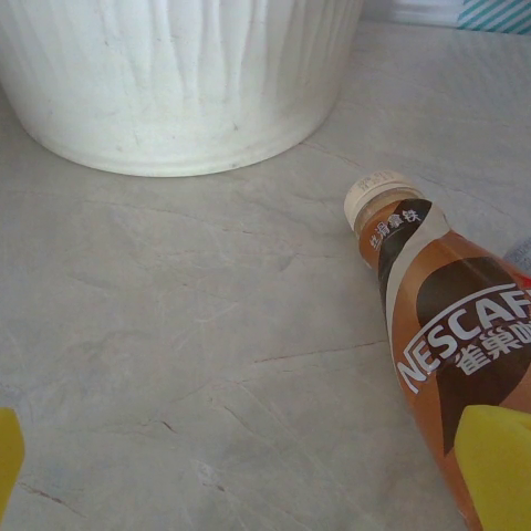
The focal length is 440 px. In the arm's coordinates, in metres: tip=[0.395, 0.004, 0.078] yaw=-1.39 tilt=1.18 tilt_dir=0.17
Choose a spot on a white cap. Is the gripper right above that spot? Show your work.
White cap: at (377, 183)
Going straight down, the gripper lands at: (230, 503)
Offset right in the picture ≈ 0.064 m
Offset up in the picture ≈ 0.121 m
Picture right, in the arm's axes = (cos(yaw), sin(yaw)) = (cos(-1.39), sin(-1.39)) = (0.180, -0.984)
Picture up, in the arm's axes = (-sin(yaw), cos(yaw)) = (0.984, 0.180)
Move = offset right × picture right + offset up × picture up = 0.064 × (0.180, -0.984) + 0.121 × (0.984, 0.180) = (0.131, -0.041) m
Target = tip + move = (0.395, 0.004) + (0.131, -0.041) = (0.526, -0.037) m
Distance to move = √(0.131² + (-0.041)²) = 0.137 m
Lined up (within 0.02 m)? 0.137 ≥ 0.02, so no
